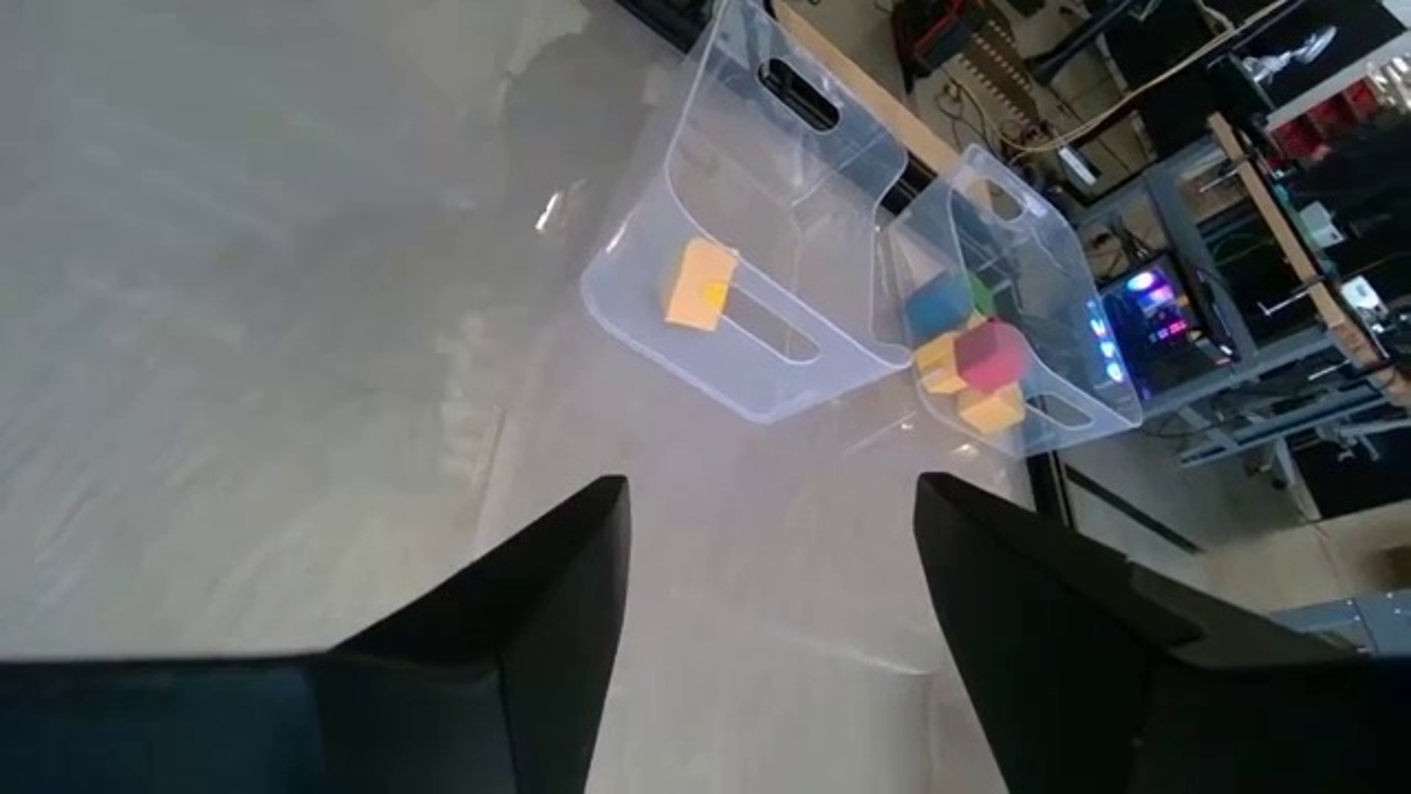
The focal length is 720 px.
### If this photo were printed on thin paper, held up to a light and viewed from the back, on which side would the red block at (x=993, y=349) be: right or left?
left

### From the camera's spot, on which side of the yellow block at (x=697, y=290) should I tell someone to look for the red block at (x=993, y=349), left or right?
right

